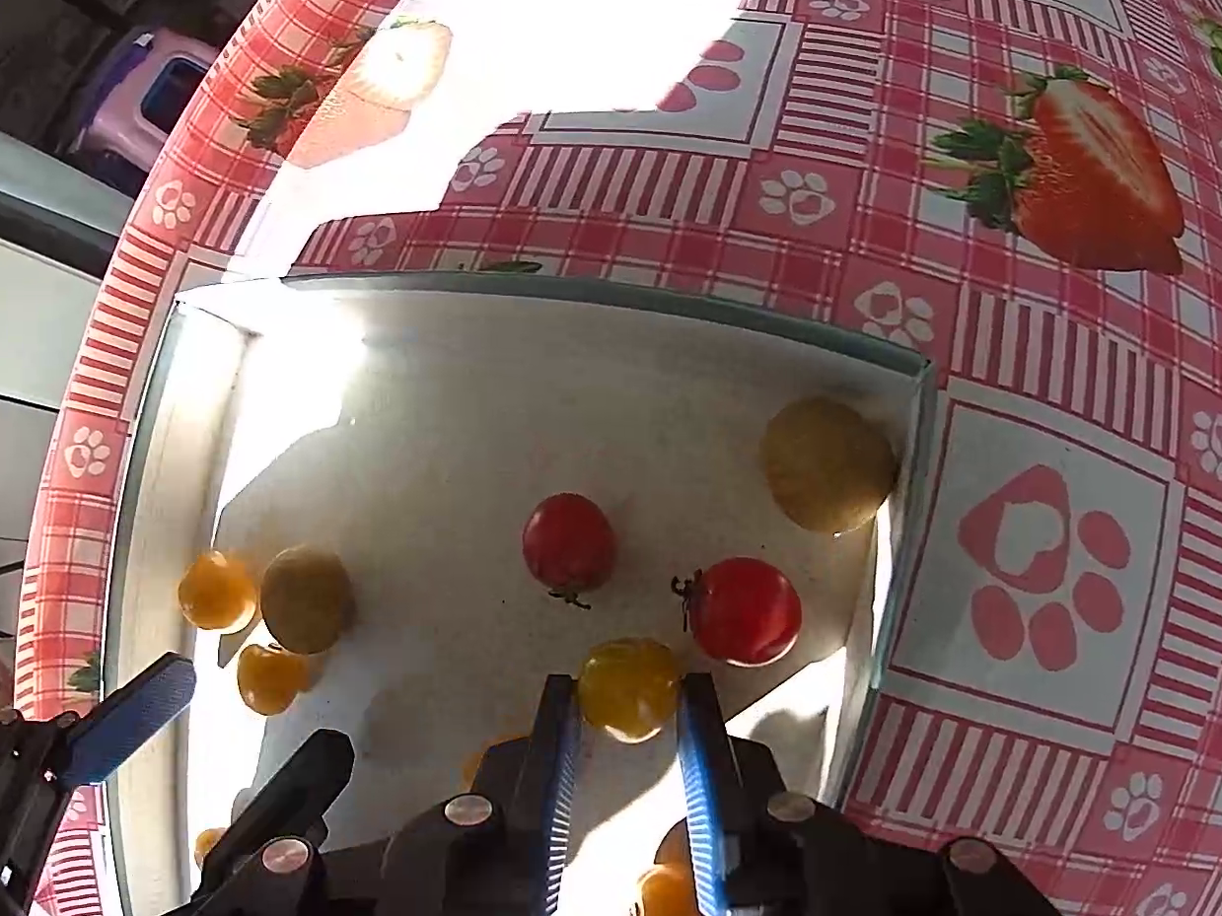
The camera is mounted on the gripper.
If the goal is to get the orange fruit at x=214, y=592 nearer the photo's vertical midline, should I tap its right or left side?
Answer: left
If the yellow tomato at x=630, y=676 were packed so it is in the same image column as the orange fruit at x=214, y=592, would that mean pushing it left?
Answer: yes
